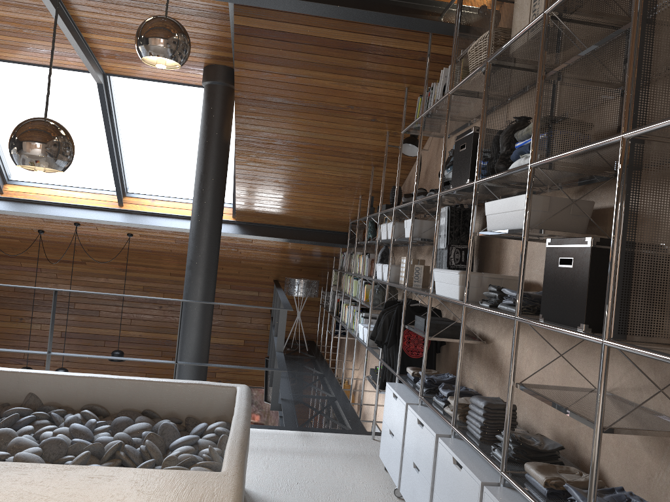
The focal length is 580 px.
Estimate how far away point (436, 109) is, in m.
3.950
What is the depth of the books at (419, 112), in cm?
430.8
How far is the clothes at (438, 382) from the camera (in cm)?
345.2
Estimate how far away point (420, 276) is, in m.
3.956
